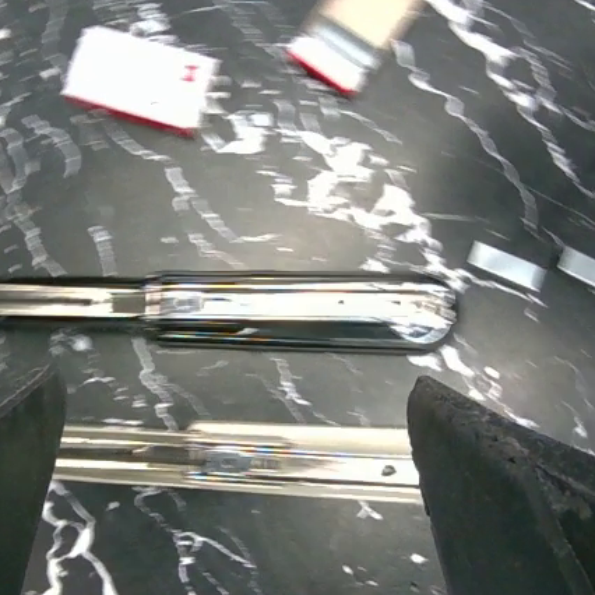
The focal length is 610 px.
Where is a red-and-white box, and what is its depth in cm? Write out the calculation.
Pixel: (138, 77)
Edge pixels: (72, 59), (206, 98)
Size in pixels = sqrt((206 - 72)**2 + (98 - 59)**2) = 140 px
True size ~ 7.2 cm
Depth = focal length * true size / size in pixels = 610 * 7.2 / 140 = 31.4 cm
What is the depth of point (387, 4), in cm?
31.2
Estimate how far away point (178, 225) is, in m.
0.31
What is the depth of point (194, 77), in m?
0.31
